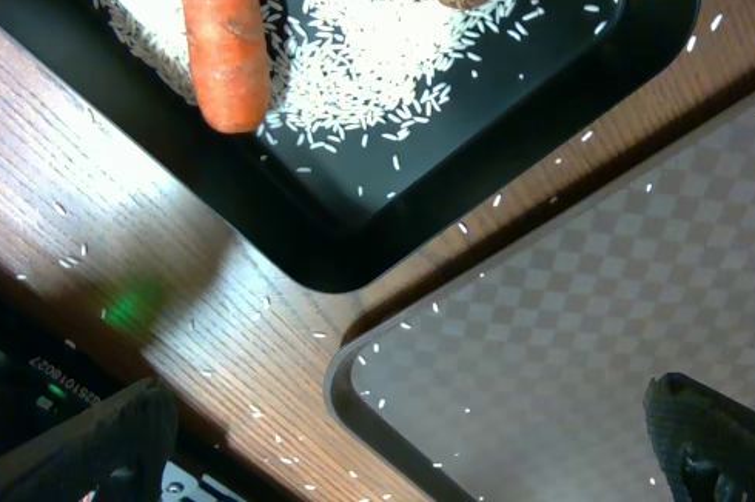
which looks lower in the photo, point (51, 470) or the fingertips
point (51, 470)

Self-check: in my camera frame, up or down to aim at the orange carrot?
up

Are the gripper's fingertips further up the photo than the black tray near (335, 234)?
no

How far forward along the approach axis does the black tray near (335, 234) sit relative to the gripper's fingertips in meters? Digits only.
0.145

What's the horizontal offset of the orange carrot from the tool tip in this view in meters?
left: 0.065

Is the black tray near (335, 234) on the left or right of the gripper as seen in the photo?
left

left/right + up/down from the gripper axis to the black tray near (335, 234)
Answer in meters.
left: 0.037, then down: 0.038

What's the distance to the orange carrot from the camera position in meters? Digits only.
0.175

